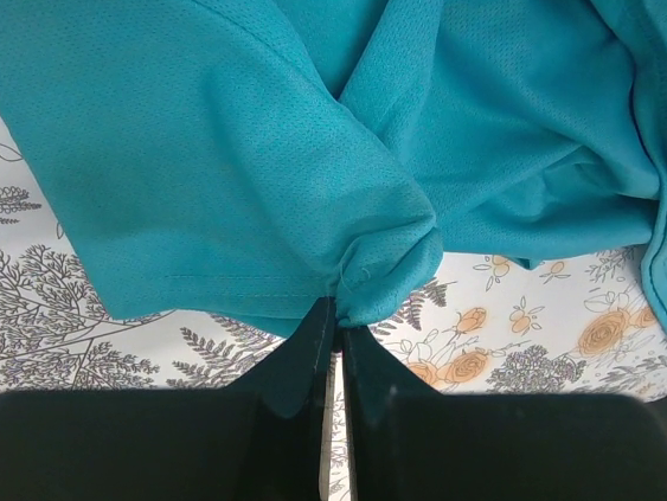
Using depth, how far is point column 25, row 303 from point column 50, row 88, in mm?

Best guess: 90mm.

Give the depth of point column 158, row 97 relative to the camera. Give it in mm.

Estimated at 143mm.

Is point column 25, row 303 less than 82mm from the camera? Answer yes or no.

no

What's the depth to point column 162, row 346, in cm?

Roughly 21.4cm.

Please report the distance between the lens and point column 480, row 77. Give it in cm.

16.7cm or so.

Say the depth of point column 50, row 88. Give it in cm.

It's roughly 14.1cm from the lens.

